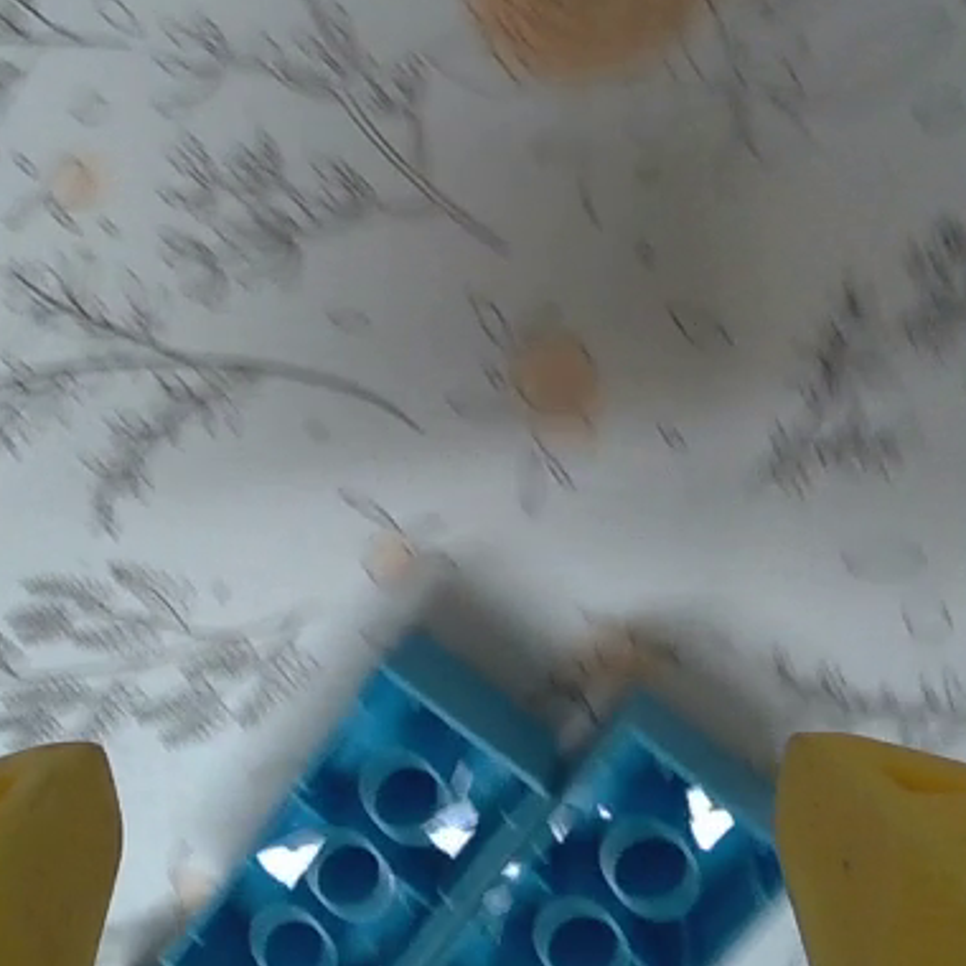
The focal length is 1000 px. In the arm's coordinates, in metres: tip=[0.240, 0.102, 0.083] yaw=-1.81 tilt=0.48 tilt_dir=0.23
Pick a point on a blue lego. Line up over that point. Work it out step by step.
Blue lego: at (425, 878)
Where the gripper would land: (545, 613)
Error right in the picture ~ -0.017 m
Error up in the picture ~ -0.036 m
Picture right, in the arm's axes = (cos(yaw), sin(yaw)) = (cos(-1.81), sin(-1.81)) = (-0.237, -0.972)
Picture up, in the arm's axes = (-sin(yaw), cos(yaw)) = (0.972, -0.237)
Move = error right * picture right + error up * picture up = -0.017 * (-0.237, -0.972) + (-0.036) * (0.972, -0.237) = (-0.031, 0.025) m
New position = tip + move = (0.240, 0.102) + (-0.031, 0.025) = (0.209, 0.127) m
Length of the move = sqrt((-0.031)**2 + 0.025**2) = 0.040 m
Lined up already (within 0.02 m)? 0.040 >= 0.02, so no
